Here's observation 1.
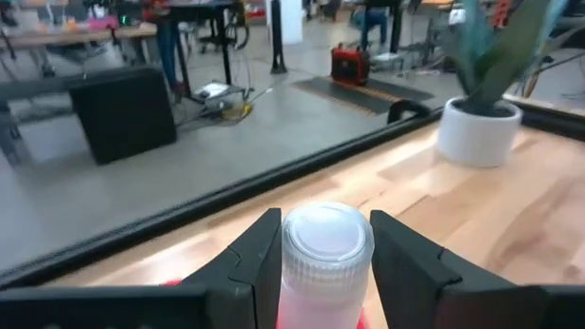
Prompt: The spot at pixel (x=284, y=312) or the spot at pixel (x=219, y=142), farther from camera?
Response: the spot at pixel (x=219, y=142)

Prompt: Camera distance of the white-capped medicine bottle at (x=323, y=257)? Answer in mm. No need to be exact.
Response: approx. 94 mm

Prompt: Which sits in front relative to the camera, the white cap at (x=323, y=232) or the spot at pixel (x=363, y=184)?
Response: the white cap at (x=323, y=232)

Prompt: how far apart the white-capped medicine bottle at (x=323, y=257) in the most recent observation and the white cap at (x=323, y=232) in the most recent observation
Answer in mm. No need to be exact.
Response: approx. 8 mm

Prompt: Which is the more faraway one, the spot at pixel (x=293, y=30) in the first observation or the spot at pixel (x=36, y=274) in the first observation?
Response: the spot at pixel (x=293, y=30) in the first observation

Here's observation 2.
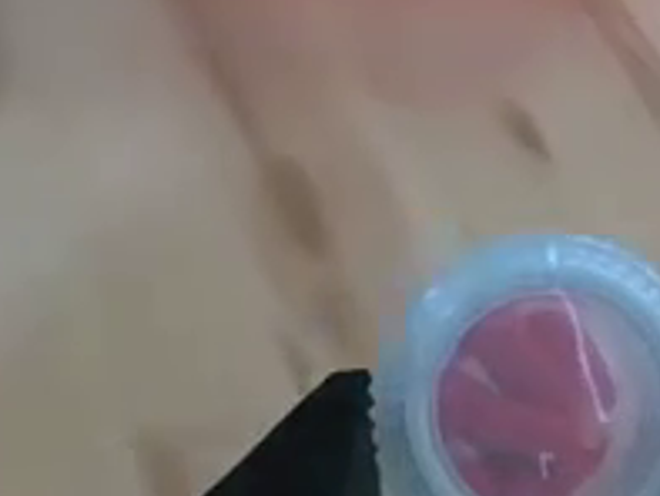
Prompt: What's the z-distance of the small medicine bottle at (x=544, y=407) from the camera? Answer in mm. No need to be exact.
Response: approx. 94 mm

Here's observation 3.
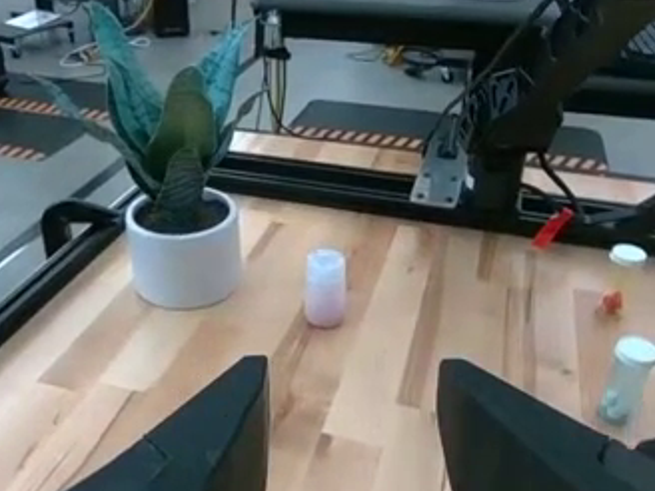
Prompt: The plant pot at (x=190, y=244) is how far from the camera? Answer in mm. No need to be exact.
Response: approx. 527 mm

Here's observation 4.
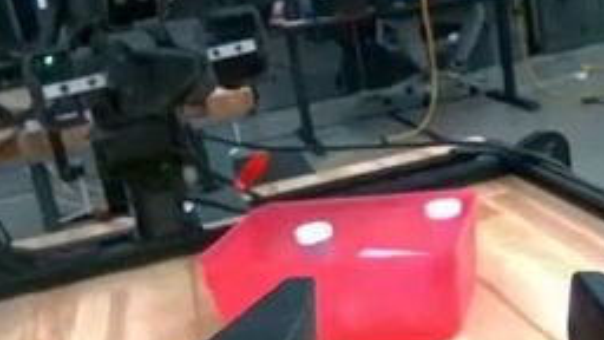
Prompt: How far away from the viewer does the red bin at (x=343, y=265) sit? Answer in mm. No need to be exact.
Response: approx. 500 mm

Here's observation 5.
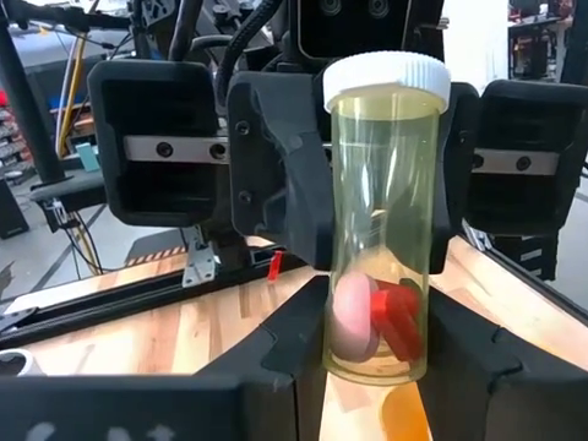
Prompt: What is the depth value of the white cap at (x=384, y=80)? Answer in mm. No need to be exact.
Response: approx. 75 mm

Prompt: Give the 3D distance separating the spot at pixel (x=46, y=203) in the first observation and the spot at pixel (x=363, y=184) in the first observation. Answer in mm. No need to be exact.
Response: approx. 2118 mm

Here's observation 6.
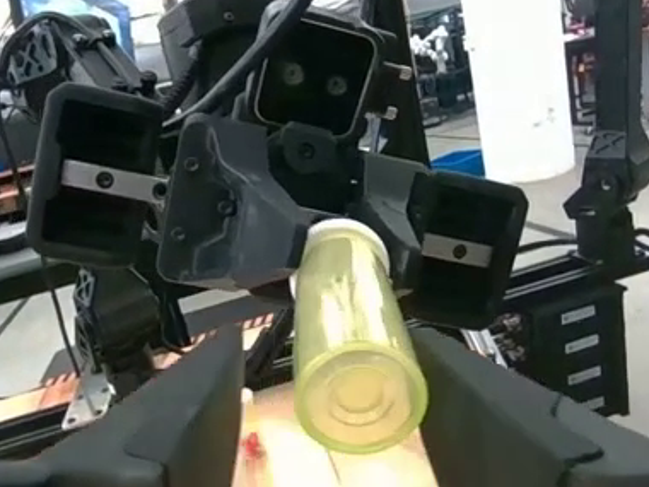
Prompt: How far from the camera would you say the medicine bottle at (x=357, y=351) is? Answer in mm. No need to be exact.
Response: approx. 90 mm

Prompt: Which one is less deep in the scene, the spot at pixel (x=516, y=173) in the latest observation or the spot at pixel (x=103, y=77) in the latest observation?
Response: the spot at pixel (x=103, y=77) in the latest observation

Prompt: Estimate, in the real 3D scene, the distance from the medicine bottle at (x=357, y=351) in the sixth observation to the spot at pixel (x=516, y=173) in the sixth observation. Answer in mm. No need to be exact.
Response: approx. 4224 mm

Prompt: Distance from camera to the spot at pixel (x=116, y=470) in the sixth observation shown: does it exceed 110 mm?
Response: no

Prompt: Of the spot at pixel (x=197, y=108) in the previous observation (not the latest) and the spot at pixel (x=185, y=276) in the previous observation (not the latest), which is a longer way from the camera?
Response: the spot at pixel (x=185, y=276) in the previous observation (not the latest)

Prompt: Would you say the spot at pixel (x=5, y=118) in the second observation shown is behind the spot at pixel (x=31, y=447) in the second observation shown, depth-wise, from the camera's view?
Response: yes

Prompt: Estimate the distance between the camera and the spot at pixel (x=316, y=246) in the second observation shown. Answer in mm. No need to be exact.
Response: approx. 299 mm

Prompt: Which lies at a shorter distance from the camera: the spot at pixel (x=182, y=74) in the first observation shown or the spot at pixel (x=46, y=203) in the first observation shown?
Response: the spot at pixel (x=46, y=203) in the first observation shown

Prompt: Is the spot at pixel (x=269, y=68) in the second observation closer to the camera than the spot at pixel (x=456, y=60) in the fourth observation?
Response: yes

